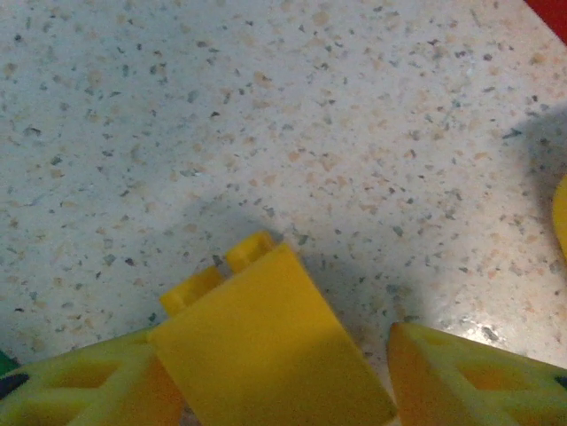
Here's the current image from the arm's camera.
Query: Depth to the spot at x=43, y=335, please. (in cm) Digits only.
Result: 9.4
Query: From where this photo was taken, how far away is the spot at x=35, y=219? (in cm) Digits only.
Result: 9.6
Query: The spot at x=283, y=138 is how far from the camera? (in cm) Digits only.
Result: 9.6
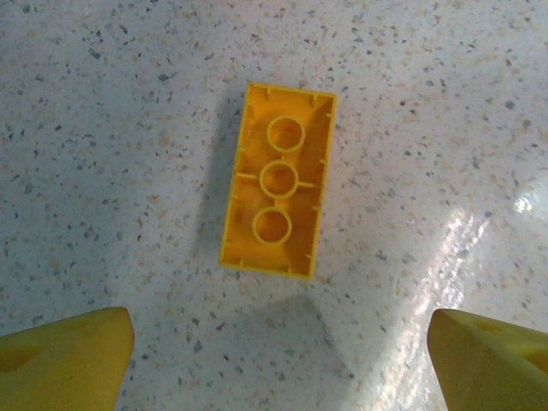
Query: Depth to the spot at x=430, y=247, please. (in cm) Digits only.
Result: 13.2
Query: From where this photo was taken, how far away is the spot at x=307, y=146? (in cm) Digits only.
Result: 12.3
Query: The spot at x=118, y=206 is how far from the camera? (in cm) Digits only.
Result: 13.5
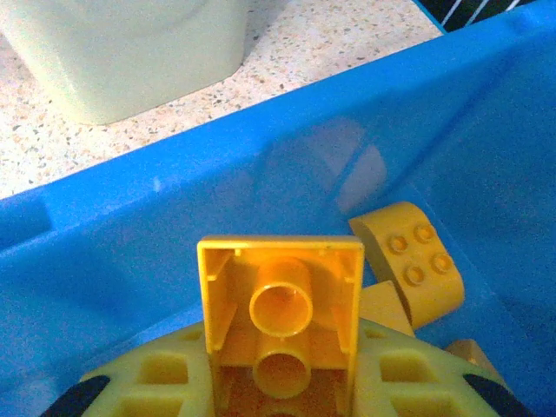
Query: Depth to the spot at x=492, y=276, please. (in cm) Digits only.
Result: 17.3
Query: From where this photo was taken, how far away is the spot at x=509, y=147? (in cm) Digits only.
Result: 14.1
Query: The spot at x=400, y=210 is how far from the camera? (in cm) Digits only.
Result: 17.3
